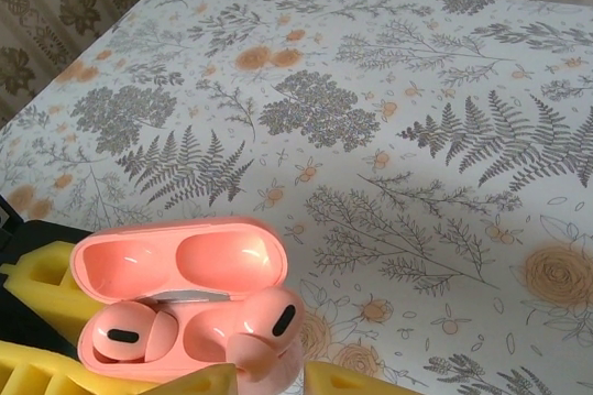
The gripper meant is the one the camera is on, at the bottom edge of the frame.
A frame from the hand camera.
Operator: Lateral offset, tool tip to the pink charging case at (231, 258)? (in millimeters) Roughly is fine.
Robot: I'd say 9 mm left.
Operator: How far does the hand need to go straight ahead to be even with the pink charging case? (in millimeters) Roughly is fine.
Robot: 24 mm more.
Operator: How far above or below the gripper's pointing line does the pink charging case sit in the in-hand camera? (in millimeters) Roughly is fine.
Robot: Target offset 17 mm up.
